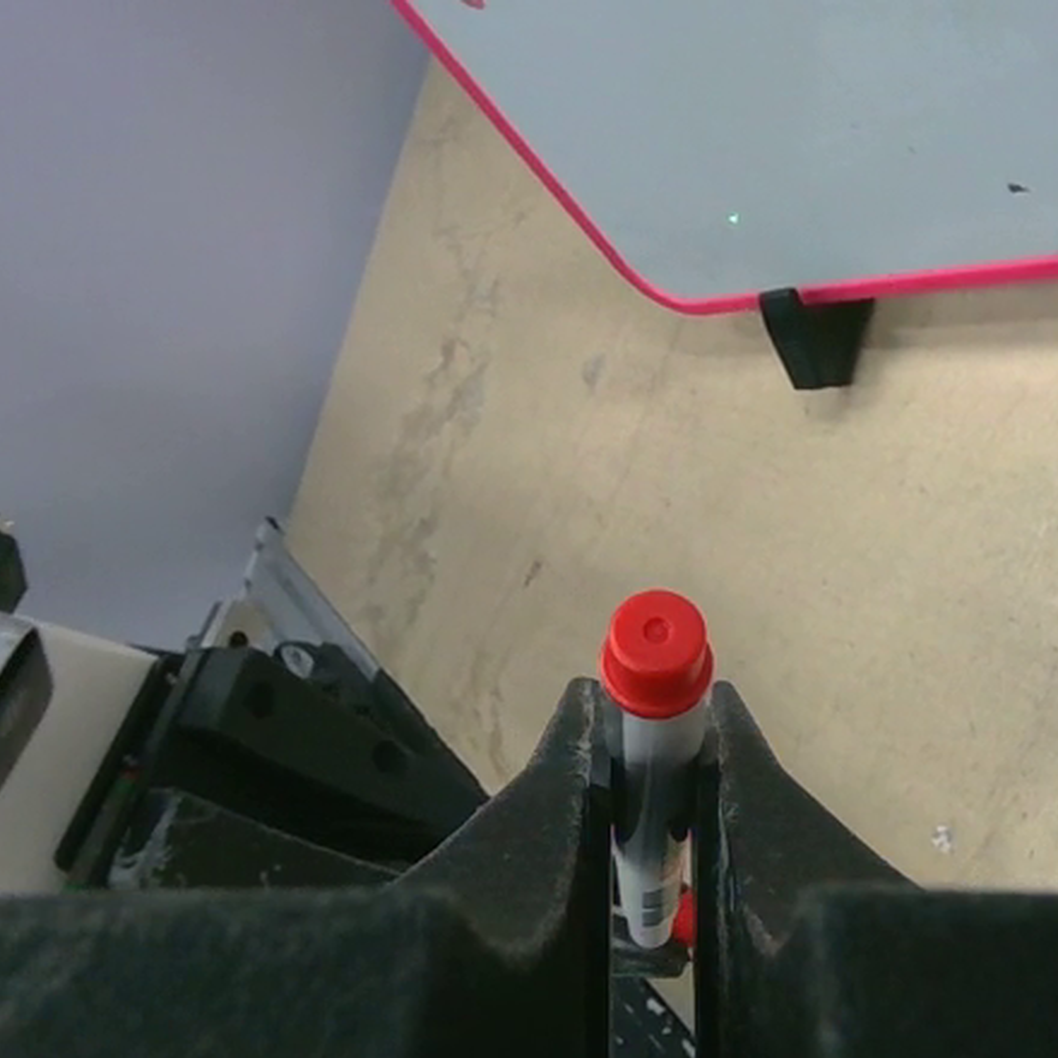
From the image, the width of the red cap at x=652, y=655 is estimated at 1 centimeter.
